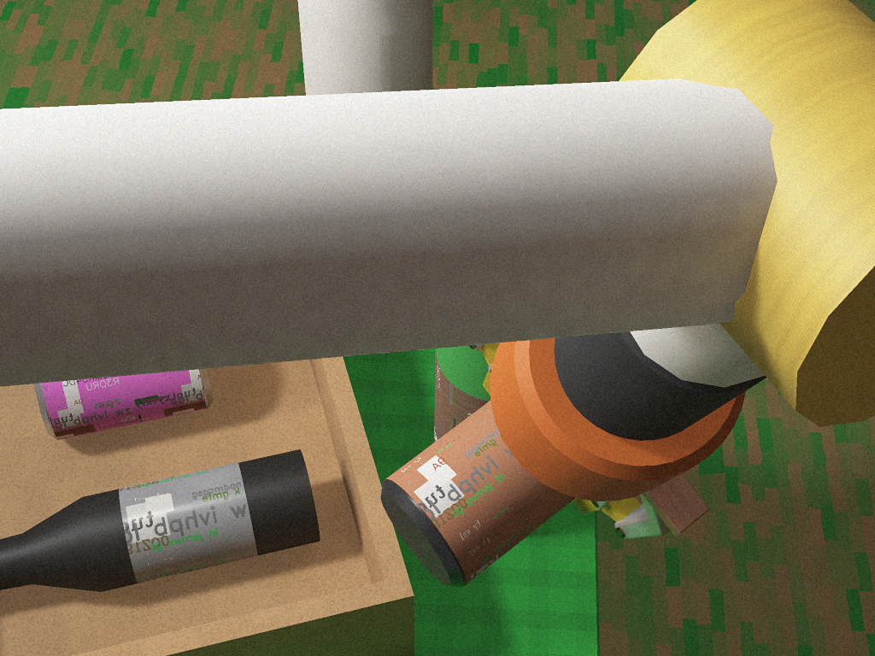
Input: Along the viewing direction, how far away is pixel (509, 354) in meters? Leave out the unit.
Output: 0.433
Input: What's the z-distance of pixel (113, 521) from the camera in meters? Leave out the unit.
Output: 0.812
Input: I need to know which of pixel (202, 32) and pixel (231, 378) is farther from the camera.
Output: pixel (202, 32)
